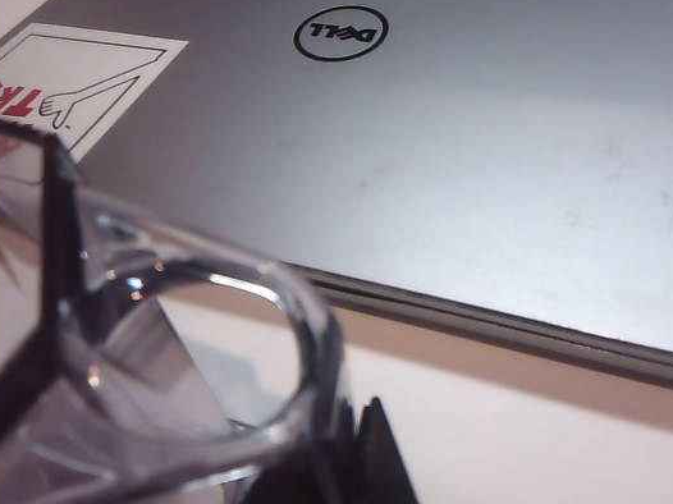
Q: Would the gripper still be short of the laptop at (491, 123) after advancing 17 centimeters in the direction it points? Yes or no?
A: no
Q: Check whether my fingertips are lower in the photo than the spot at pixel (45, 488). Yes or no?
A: no
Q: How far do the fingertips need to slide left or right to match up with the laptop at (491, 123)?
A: right 3.7 centimeters
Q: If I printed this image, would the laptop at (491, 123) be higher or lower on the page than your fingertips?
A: higher
